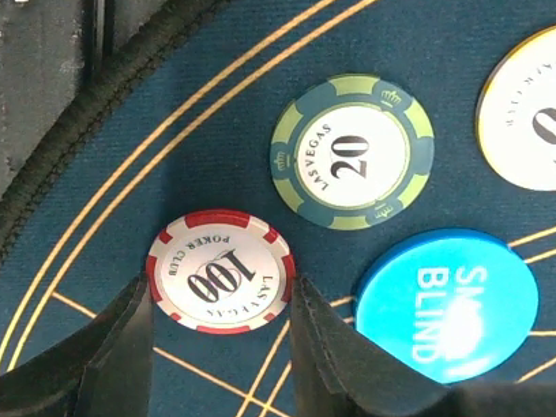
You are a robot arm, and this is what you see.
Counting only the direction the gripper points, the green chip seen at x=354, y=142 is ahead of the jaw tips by 17 millimeters.
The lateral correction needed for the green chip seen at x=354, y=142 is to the right.
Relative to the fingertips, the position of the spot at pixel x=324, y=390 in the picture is lower.
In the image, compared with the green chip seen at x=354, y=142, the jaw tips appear lower.
